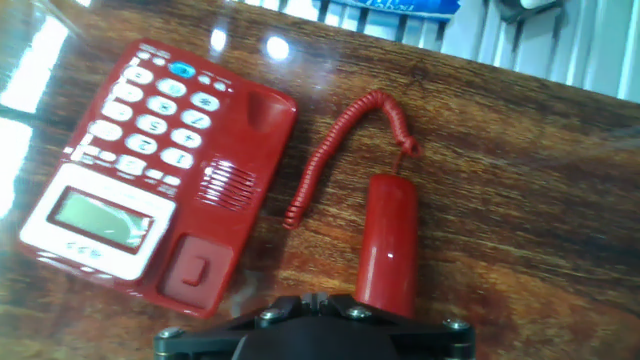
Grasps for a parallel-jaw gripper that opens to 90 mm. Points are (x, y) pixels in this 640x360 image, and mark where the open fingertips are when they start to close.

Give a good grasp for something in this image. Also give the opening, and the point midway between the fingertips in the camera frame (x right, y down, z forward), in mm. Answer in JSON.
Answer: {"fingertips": [[321, 109], [353, 159]], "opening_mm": 56, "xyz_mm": [14, -39, 428]}

